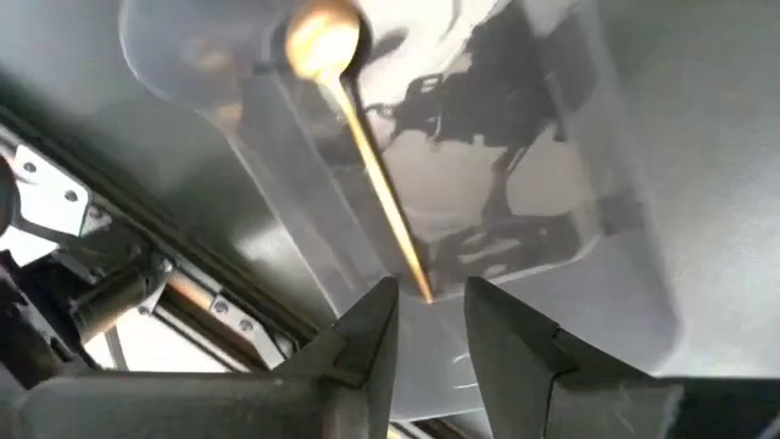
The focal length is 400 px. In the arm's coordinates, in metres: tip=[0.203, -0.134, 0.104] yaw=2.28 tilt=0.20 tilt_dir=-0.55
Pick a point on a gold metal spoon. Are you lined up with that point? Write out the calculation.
Gold metal spoon: pixel (357, 132)
Spot straight below the gripper: (453, 182)
Offset right in the image ≈ -0.049 m
Offset up in the image ≈ 0.024 m
Image right, in the arm's axes = (cos(yaw), sin(yaw)) = (cos(2.28), sin(2.28)) = (-0.651, 0.759)
Image up, in the arm's axes = (-sin(yaw), cos(yaw)) = (-0.759, -0.651)
Move = offset right × image right + offset up × image up = -0.049 × (-0.651, 0.759) + 0.024 × (-0.759, -0.651) = (0.014, -0.053) m
Target = tip + move = (0.203, -0.134) + (0.014, -0.053) = (0.217, -0.187) m
Distance to move = √(0.014² + (-0.053)²) = 0.055 m
Lined up (within 0.02 m)? 0.055 ≥ 0.02, so no
